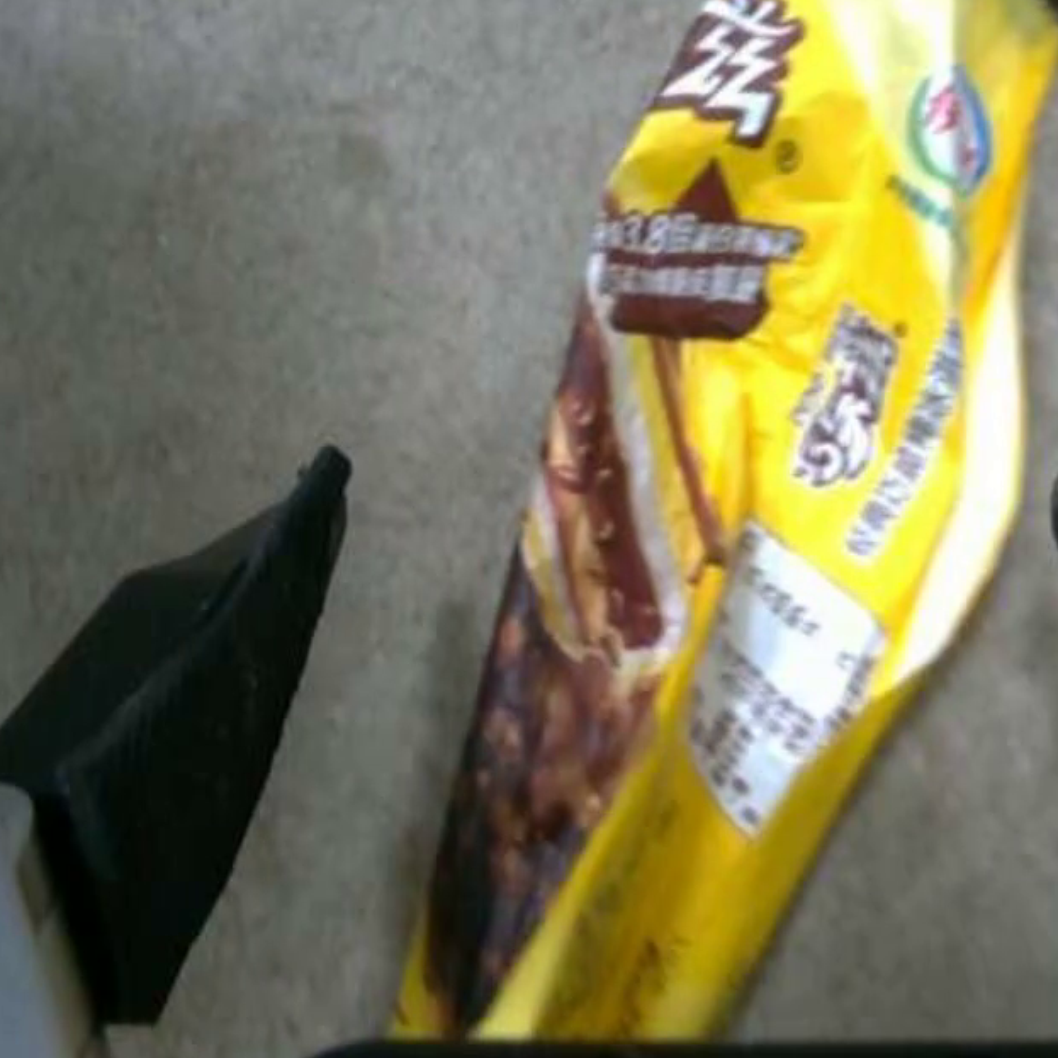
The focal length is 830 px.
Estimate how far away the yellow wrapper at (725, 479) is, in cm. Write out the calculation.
Actual size ≈ 7.4 cm
Edge pixels: (547, 434), (998, 549)
Size in the image = √((998 − 547)² + (549 − 434)²) = 465 px
Distance = focal length × actual size / size in the image = 830 × 7.4 / 465 = 13.2 cm
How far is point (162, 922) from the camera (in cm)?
8.0
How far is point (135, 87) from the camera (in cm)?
20.1
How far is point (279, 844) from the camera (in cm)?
14.5
